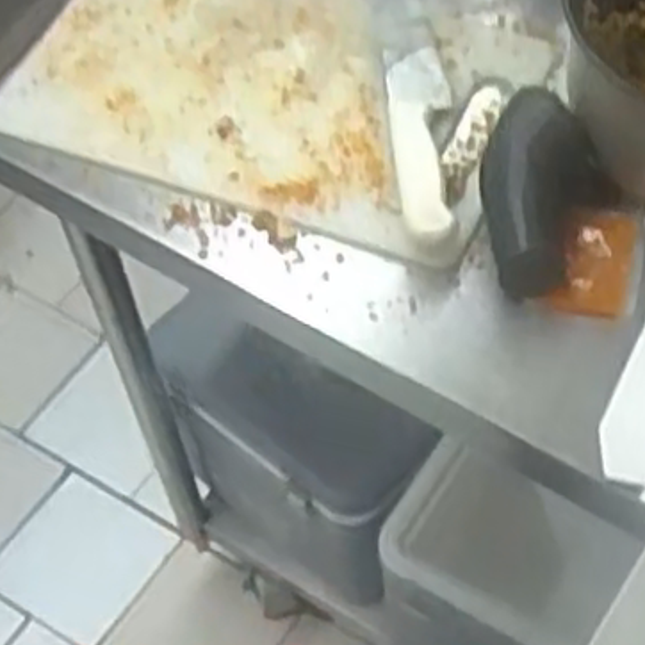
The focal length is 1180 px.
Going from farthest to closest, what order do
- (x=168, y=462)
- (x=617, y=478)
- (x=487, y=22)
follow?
(x=168, y=462) → (x=487, y=22) → (x=617, y=478)

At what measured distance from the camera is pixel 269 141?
88.4cm

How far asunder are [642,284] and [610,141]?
0.103m

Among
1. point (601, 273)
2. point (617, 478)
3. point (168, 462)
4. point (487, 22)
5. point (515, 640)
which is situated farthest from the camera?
point (168, 462)

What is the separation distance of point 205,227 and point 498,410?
253 mm

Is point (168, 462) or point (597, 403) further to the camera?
point (168, 462)

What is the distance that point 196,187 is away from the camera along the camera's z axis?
86.3 centimetres

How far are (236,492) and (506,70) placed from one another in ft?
2.178

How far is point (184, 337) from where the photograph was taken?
4.127ft

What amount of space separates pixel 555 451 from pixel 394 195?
8.89 inches

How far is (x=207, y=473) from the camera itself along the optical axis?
4.612 ft

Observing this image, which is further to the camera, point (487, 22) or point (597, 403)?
point (487, 22)

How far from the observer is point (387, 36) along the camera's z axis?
0.932 m

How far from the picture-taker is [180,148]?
34.72 inches

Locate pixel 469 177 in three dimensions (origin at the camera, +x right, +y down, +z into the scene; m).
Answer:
(0.104, -0.102, 0.837)

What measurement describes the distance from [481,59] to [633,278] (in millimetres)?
251

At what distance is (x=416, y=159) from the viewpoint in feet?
2.775

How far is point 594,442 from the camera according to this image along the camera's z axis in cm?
70.5

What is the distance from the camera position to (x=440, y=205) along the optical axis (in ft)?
2.654

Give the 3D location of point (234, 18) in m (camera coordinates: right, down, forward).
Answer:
(-0.068, -0.237, 0.958)

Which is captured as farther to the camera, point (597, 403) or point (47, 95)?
point (47, 95)

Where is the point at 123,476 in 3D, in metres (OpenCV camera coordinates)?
(-0.293, 0.229, 1.743)

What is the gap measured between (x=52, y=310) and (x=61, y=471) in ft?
0.993
